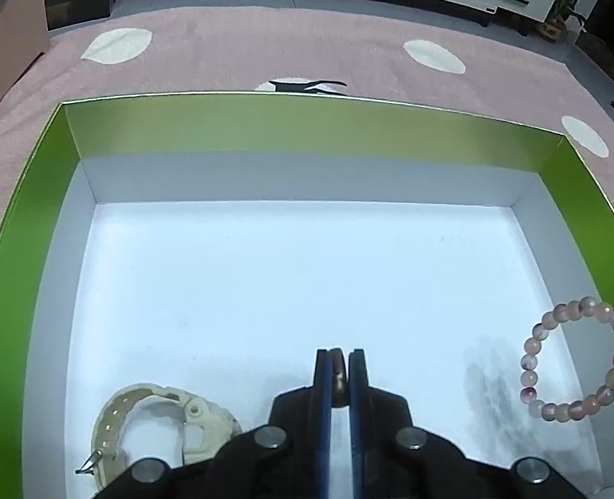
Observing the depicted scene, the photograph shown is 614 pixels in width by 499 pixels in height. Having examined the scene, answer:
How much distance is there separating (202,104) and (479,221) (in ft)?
0.59

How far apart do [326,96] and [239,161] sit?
2.14 inches

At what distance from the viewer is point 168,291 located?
0.18 meters

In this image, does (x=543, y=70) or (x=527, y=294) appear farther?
(x=543, y=70)

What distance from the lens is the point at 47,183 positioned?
0.453 ft

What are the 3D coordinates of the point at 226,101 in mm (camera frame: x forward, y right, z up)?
(160, -35, 64)

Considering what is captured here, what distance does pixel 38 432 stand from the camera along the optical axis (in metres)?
0.11

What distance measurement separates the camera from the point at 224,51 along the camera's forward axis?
309mm

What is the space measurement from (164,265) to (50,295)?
0.202 ft

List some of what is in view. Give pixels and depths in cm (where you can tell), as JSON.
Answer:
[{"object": "pink bead bracelet", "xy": [571, 359]}, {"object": "green box", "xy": [16, 264], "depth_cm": 11.5}]

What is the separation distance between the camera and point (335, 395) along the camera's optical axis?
0.11m

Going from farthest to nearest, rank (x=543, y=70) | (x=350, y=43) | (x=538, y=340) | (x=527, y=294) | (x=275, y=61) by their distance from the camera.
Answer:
1. (x=543, y=70)
2. (x=350, y=43)
3. (x=275, y=61)
4. (x=527, y=294)
5. (x=538, y=340)

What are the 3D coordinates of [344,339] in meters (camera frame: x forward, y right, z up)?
(0.181, 0.017, -0.042)

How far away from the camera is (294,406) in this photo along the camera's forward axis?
93 mm

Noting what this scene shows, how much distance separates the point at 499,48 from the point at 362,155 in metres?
0.37

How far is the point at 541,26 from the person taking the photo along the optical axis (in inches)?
69.58

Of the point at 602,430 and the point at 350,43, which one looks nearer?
the point at 602,430

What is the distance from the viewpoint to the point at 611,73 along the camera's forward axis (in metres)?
1.83
